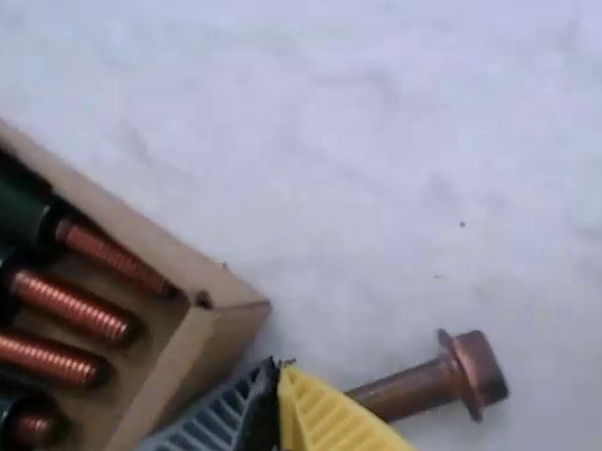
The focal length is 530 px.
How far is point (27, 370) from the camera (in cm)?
12.8
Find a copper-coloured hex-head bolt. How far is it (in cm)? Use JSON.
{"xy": [70, 366], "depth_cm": 12.8}
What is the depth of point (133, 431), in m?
0.101
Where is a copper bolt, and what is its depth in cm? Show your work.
Pixel: (84, 239)
Opposite edges: (57, 224), (174, 287)
Size in the image = √((174 − 57)² + (287 − 224)²) = 133 px
Real size ≈ 3.1 cm
Depth = focal length × real size ÷ size in the image = 530 × 3.1 ÷ 133 = 12.4 cm
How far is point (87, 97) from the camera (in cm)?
13.6
